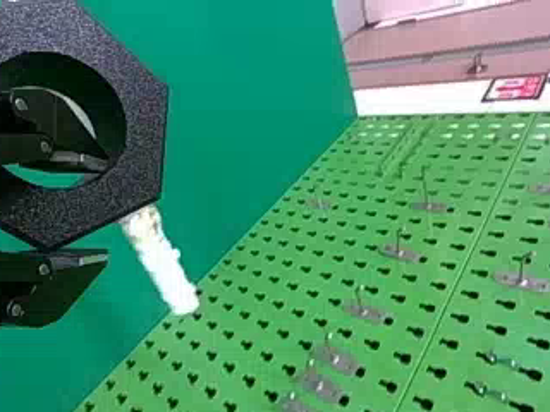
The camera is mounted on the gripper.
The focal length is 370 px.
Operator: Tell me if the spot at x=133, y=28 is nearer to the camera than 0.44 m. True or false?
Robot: False
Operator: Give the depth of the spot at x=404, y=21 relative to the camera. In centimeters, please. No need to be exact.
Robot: 235 cm
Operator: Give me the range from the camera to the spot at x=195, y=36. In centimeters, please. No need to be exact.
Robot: 77 cm
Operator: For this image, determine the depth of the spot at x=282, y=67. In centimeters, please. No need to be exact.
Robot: 97 cm
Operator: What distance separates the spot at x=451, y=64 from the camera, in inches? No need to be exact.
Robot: 63 in
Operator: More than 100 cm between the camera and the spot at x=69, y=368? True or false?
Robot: False
